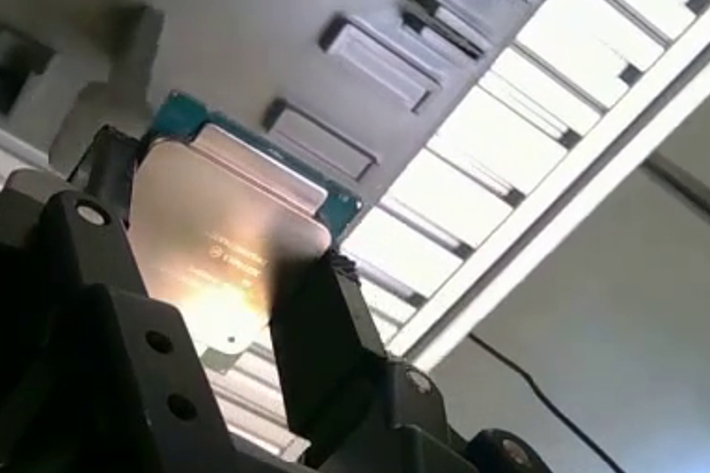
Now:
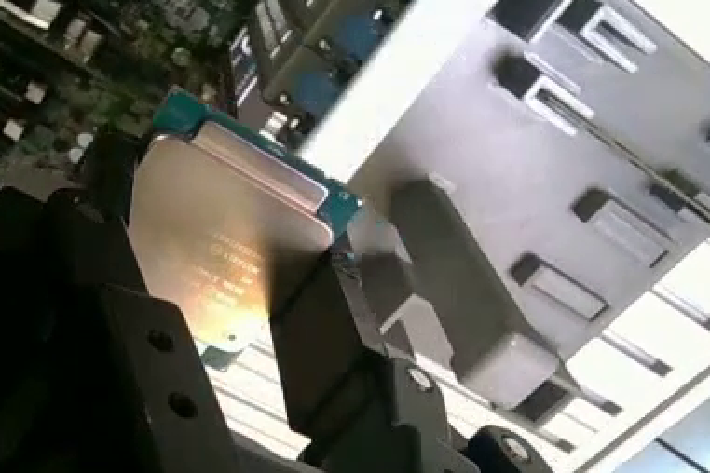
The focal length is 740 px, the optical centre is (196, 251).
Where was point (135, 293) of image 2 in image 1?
on the gripper
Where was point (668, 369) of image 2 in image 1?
[471, 251]
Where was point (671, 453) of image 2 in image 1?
[491, 355]
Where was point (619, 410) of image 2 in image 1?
[425, 301]
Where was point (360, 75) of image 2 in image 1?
out of view
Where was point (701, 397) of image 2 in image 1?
[510, 284]
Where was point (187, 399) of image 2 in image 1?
on the gripper
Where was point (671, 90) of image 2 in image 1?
out of view
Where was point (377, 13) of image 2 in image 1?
out of view
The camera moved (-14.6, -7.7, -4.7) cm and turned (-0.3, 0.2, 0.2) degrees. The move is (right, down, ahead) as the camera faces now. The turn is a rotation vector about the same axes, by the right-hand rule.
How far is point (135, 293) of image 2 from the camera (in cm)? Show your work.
Same point in image 1: it moves with the camera, so can't triangulate
Depth ≈ 9.3 cm
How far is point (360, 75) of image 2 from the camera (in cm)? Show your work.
Same point in image 1: out of view, so can't triangulate
Depth ≈ 18.3 cm
